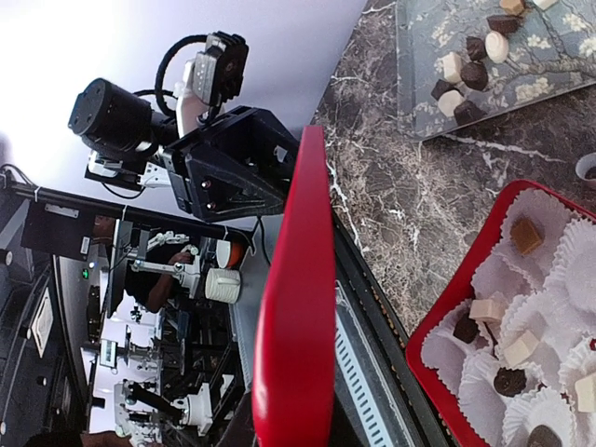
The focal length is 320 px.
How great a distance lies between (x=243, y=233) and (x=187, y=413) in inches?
24.18

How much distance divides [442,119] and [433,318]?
229 mm

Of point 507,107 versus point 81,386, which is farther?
point 81,386

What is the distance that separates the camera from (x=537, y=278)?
0.20 metres

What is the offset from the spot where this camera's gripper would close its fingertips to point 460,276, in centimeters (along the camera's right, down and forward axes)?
(14.1, -0.9, 14.2)

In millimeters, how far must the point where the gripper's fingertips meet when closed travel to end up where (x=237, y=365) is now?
785

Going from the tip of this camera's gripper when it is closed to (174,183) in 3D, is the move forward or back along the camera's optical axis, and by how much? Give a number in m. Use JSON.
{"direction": "forward", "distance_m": 0.161}

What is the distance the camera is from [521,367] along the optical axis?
18.5cm

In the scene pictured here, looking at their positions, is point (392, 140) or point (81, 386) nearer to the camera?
point (392, 140)

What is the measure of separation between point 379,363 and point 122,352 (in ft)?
11.39

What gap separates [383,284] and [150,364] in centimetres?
332.5

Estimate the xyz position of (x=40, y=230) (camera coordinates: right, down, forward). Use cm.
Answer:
(-75.7, 2.0, 76.9)

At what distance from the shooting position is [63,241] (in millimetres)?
810

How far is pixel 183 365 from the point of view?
2.33 metres

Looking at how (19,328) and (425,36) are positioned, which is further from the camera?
(19,328)

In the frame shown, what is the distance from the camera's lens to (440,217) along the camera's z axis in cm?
32.4

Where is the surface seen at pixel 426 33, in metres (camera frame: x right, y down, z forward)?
(0.196, -0.273, 0.373)

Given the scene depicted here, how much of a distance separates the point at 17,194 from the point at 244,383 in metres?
0.78

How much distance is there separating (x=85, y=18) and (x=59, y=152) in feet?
1.06

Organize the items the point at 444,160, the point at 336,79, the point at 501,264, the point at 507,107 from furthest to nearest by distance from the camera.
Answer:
the point at 336,79
the point at 444,160
the point at 507,107
the point at 501,264

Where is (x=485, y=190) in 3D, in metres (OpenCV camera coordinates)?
(0.194, -0.033, 0.274)

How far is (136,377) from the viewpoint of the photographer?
2983 mm

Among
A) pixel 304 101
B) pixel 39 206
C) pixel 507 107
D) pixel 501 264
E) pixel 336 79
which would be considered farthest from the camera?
pixel 39 206

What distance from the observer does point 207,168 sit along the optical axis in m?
0.23

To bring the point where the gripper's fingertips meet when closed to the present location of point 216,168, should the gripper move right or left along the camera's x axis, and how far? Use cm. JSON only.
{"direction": "left", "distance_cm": 5.3}

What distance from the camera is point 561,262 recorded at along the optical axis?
17.8 centimetres

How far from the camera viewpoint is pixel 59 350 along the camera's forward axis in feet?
10.74
